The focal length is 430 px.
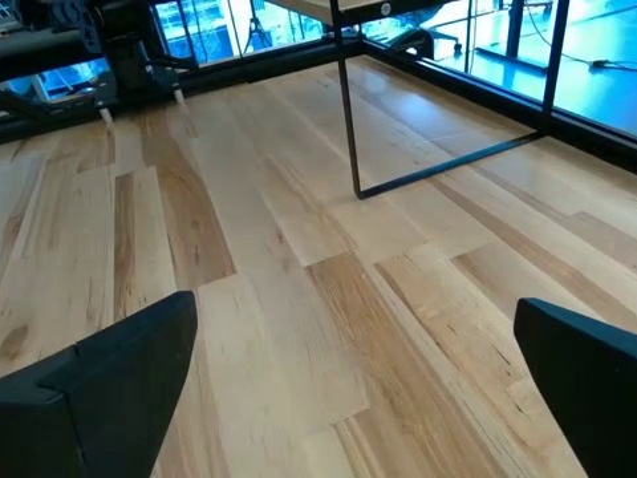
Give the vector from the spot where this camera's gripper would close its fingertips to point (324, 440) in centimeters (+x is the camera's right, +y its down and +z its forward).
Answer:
(-0.9, 7.7, 9.5)

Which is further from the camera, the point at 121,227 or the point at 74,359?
the point at 121,227

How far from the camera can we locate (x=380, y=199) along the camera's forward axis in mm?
363

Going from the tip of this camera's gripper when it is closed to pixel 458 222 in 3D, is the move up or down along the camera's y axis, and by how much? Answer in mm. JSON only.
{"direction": "up", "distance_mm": 31}

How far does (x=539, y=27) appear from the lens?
3461 millimetres

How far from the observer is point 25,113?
2.013ft

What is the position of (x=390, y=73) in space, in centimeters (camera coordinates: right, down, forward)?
(10.5, -23.9, 62.2)

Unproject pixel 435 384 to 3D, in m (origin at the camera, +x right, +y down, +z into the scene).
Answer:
(0.060, 0.074, 0.219)

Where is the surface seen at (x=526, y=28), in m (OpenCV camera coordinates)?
(1.717, -1.738, 3.508)

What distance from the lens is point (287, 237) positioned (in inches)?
13.38

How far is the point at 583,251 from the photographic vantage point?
0.28 metres

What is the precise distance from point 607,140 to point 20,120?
73.5cm

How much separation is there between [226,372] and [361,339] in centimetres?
7.9

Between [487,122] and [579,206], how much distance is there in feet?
0.55

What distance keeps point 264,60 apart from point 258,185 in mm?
384

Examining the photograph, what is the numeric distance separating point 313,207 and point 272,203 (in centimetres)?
4.0

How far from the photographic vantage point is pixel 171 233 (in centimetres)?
36.9

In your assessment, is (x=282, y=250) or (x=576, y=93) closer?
(x=282, y=250)

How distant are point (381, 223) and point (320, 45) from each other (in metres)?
0.50

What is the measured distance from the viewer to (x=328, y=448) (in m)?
0.20

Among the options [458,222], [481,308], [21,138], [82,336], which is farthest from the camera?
[21,138]

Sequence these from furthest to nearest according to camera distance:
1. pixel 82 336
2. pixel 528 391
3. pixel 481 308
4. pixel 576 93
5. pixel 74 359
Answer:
pixel 576 93, pixel 82 336, pixel 481 308, pixel 528 391, pixel 74 359

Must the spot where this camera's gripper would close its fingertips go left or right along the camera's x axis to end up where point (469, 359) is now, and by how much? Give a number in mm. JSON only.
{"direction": "right", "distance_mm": 68}

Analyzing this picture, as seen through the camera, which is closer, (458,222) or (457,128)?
(458,222)

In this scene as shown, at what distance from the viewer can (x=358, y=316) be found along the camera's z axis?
26.3 centimetres

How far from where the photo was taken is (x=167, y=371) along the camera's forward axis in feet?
0.29

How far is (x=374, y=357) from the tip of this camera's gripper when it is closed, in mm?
138
